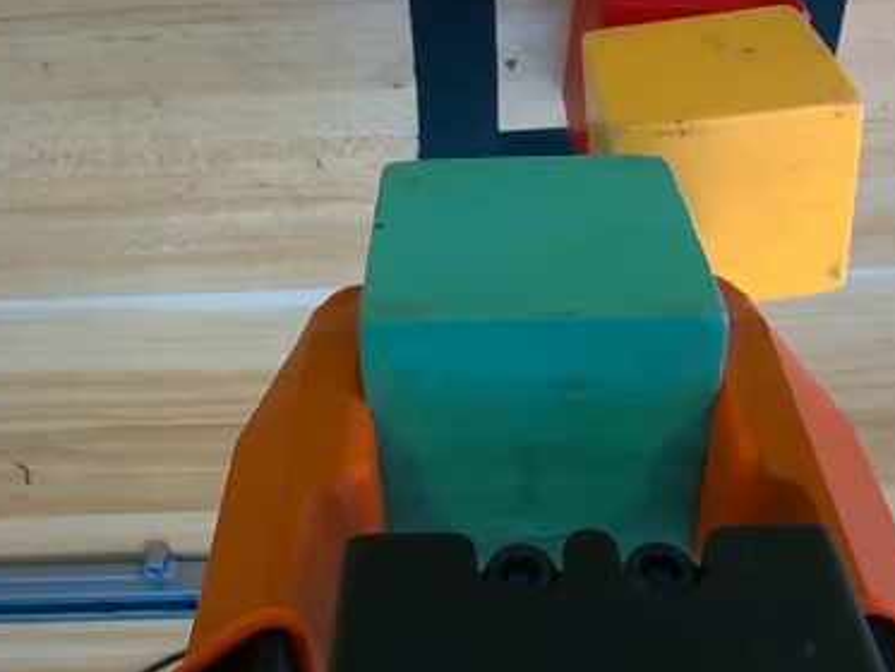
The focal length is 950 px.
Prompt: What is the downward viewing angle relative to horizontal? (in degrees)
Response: 50°

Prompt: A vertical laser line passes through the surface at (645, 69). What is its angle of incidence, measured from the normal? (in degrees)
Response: 86°

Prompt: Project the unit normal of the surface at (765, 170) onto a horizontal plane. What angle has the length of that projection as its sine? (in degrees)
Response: 0°

